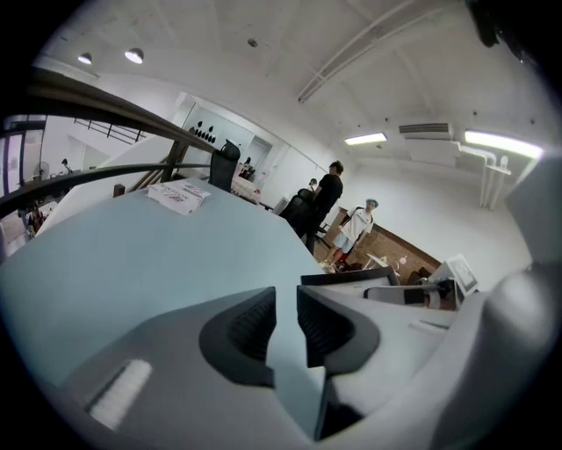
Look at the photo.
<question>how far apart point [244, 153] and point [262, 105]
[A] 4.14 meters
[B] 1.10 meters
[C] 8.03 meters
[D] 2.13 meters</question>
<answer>D</answer>
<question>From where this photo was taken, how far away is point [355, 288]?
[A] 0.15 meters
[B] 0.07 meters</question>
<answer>A</answer>
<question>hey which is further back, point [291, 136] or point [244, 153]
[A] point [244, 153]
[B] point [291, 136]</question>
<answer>A</answer>
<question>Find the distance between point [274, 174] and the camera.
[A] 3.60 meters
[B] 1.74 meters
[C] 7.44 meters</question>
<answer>A</answer>
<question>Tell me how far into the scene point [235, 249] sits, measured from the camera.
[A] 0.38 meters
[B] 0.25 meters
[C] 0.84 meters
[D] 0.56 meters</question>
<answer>A</answer>
